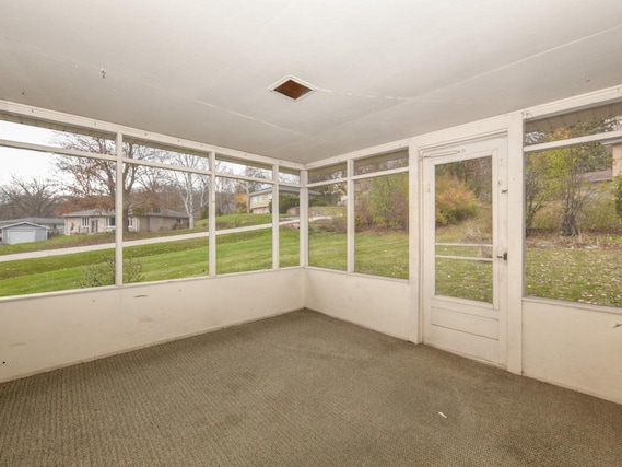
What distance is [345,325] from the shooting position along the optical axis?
13.7 ft

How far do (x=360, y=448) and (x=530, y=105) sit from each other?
10.7 ft

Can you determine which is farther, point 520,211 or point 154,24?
point 520,211

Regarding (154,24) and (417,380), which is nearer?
(154,24)

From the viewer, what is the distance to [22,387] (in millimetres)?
2646

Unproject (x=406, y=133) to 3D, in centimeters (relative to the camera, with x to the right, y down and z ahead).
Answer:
(121, -125, 345)

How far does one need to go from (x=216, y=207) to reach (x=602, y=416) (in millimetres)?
4791

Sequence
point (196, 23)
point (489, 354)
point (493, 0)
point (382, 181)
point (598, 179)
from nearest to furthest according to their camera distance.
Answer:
point (493, 0) → point (196, 23) → point (598, 179) → point (489, 354) → point (382, 181)

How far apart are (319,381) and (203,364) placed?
50.6 inches

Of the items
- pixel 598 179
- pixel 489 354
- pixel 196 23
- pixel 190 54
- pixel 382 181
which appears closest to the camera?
pixel 196 23

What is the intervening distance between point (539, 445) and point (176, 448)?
93.5 inches

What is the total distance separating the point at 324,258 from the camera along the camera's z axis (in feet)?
16.5

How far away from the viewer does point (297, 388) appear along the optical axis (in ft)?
8.25

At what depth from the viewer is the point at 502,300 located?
284 cm

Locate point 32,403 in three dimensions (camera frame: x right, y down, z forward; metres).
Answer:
(-2.27, 1.39, 2.41)

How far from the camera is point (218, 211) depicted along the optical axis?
456 centimetres

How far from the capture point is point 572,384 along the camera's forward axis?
2.35m

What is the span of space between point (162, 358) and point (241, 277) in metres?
1.47

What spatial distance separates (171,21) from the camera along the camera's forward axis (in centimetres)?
164

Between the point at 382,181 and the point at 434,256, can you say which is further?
the point at 382,181

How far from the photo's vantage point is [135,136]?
11.5ft

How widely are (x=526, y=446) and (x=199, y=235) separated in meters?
4.59

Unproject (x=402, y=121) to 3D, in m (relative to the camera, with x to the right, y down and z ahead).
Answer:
(1.03, -1.24, 3.04)
